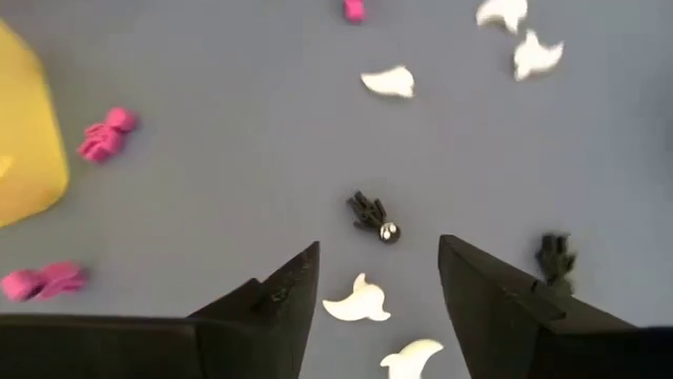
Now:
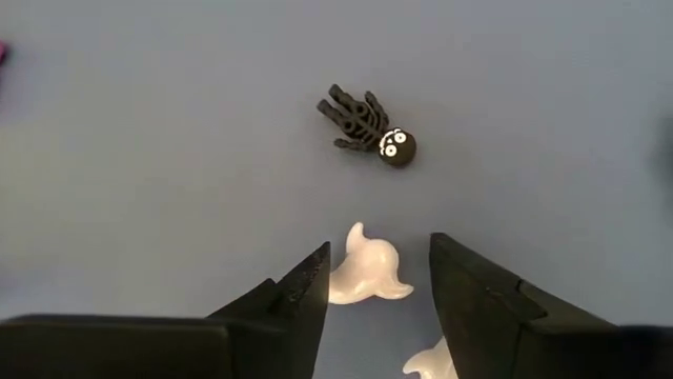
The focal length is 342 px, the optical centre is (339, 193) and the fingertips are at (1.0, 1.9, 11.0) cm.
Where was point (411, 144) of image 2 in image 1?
[398, 233]
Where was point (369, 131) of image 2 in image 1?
[376, 221]
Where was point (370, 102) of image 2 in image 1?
[378, 205]
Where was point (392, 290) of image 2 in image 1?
[378, 315]
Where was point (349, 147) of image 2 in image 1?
[361, 229]
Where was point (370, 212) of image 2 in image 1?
[369, 268]
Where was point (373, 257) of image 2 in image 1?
[369, 295]
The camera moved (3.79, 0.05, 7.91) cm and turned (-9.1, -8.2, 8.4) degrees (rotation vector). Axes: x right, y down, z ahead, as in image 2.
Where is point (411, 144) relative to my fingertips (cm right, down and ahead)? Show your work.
Same point in image 1: (398, 233)
Lens distortion: small
Corrected for the turn = (398, 233) rotated by (9.1, 8.2, -8.4) degrees = (451, 166)
Disparity in x = 451 − 411 = 40 px
Pixels from centre = 451 − 339 = 112 px
Depth = (focal length × move right − pixels from centre × move ahead) ÷ disparity = (342 × 3.79 − 112 × 7.91) ÷ 40 = (1296.18 − 885.92) ÷ 40 = 410.26 ÷ 40 = 10.3 cm
Right of the camera = (x − centre x) × depth ÷ focal length = (411 − 339) × 10.3 ÷ 342 = 2.2 cm
Down from the camera = (y − centre y) × depth ÷ focal length = (144 − 193) × 10.3 ÷ 342 = -1.5 cm
Offset = (right, down, depth) − fingertips = (2.2, -1.5, 10.3) − (1.0, 1.9, 11.0) = (1.2, -3.4, -0.7) cm
Between the fingers? no
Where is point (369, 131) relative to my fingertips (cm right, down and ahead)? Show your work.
Same point in image 1: (376, 221)
Lens distortion: small
Corrected for the turn = (376, 221) rotated by (9.1, 8.2, -8.4) degrees = (426, 157)
Disparity in x = 426 − 369 = 57 px
Pixels from centre = 426 − 339 = 87 px
Depth = (focal length × move right − pixels from centre × move ahead) ÷ disparity = (342 × 3.79 − 87 × 7.91) ÷ 57 = (1296.18 − 688.17) ÷ 57 = 608.01 ÷ 57 = 10.7 cm
Right of the camera = (x − centre x) × depth ÷ focal length = (369 − 339) × 10.7 ÷ 342 = 0.9 cm
Down from the camera = (y − centre y) × depth ÷ focal length = (131 − 193) × 10.7 ÷ 342 = -1.9 cm
Offset = (right, down, depth) − fingertips = (0.9, -1.9, 10.7) − (1.0, 1.9, 11.0) = (-0.1, -3.8, -0.3) cm
Between the fingers? no
